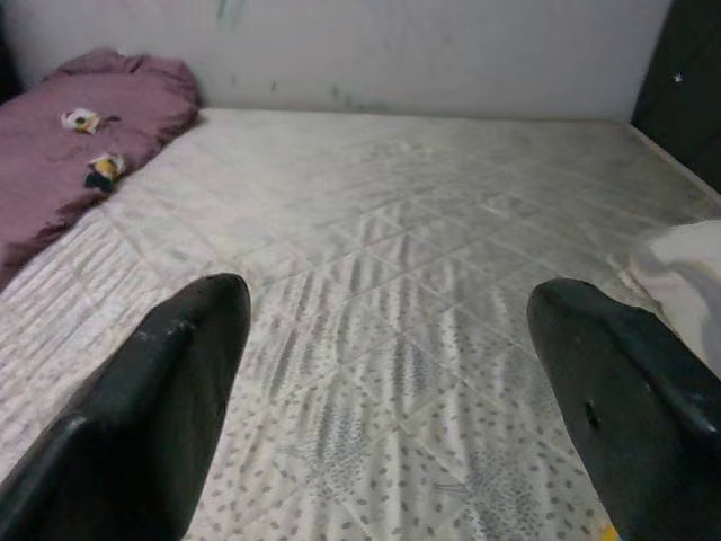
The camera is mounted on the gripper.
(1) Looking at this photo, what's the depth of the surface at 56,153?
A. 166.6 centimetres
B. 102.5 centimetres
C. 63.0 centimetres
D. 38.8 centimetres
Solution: B. 102.5 centimetres
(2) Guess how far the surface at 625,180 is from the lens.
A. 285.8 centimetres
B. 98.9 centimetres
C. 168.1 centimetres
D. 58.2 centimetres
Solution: B. 98.9 centimetres
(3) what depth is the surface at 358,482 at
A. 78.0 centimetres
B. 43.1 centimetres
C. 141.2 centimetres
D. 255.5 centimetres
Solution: B. 43.1 centimetres
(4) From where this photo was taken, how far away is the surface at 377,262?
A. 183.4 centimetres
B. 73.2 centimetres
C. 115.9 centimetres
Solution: B. 73.2 centimetres
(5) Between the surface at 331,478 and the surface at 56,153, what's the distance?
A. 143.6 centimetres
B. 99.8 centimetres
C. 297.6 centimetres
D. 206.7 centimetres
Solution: B. 99.8 centimetres
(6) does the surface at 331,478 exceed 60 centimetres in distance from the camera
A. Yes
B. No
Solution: B. No
